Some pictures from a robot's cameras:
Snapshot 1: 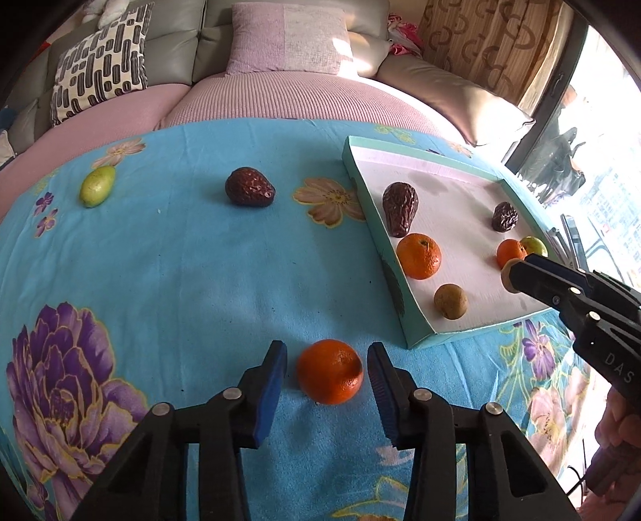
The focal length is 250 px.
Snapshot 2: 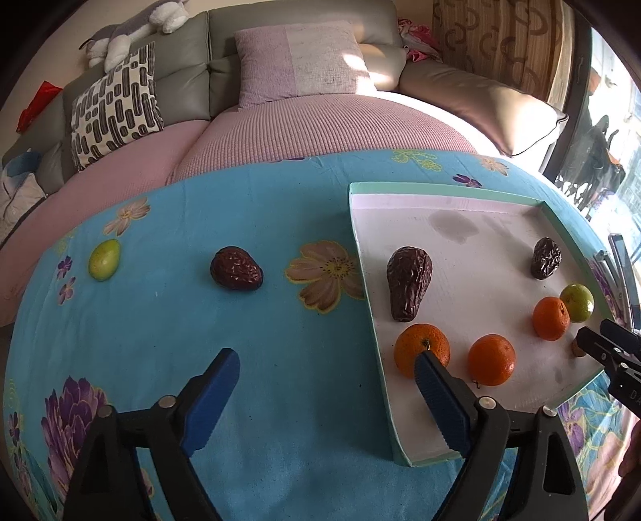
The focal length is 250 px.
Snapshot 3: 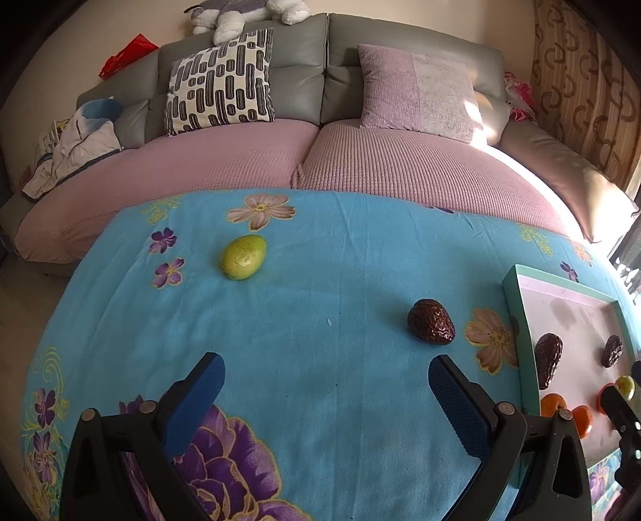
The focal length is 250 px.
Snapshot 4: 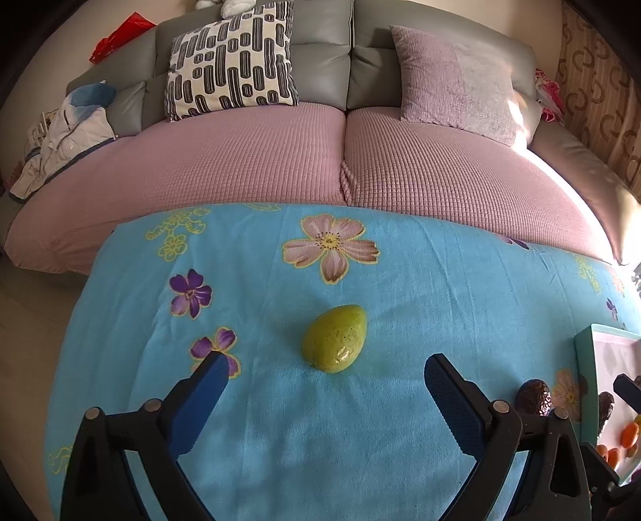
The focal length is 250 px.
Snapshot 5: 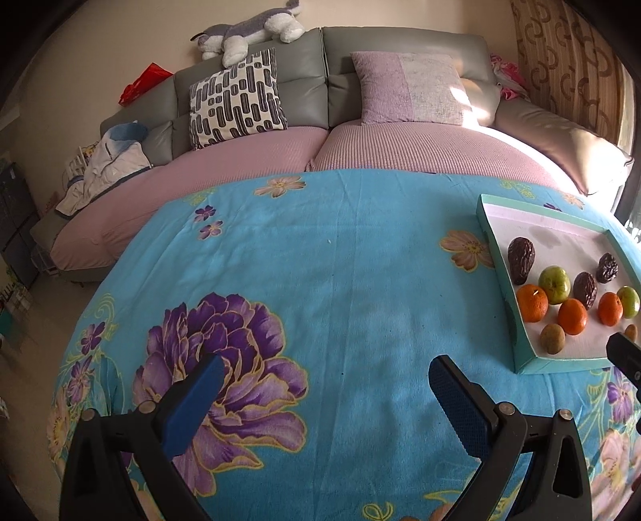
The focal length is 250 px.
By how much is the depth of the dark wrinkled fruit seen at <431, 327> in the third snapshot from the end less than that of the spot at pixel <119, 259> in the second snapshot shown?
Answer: 1.4 inches.
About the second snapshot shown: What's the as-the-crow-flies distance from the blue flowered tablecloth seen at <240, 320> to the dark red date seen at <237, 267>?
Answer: About 1.6 inches.
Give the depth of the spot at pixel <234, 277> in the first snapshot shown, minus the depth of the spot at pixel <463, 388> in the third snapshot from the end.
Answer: 3.1 inches.
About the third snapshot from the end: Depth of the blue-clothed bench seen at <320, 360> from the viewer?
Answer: About 7.2 inches.
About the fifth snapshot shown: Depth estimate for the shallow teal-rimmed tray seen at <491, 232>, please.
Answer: About 8.6 inches.
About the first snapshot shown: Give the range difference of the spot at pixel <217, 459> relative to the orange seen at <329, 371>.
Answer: About -2.6 inches.
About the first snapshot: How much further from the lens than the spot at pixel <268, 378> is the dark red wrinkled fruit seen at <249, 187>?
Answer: About 3.7 inches.
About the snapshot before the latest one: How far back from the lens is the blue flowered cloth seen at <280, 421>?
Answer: About 5.7 inches.
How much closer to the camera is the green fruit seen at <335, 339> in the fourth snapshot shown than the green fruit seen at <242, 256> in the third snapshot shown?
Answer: 2.6 inches.
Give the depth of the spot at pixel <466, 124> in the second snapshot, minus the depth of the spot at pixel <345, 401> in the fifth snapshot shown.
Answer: 11.4 inches.
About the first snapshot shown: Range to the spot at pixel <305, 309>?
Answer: About 6.2 inches.
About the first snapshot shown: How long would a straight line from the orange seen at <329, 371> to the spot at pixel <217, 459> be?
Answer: About 2.9 inches.
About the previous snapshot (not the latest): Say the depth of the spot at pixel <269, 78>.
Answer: About 17.7 inches.
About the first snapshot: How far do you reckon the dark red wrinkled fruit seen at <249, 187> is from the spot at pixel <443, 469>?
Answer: About 8.2 inches.
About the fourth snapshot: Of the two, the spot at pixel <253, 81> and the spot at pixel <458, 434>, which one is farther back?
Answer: The spot at pixel <253, 81>.
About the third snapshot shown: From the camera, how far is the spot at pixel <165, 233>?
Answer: About 10.6 inches.
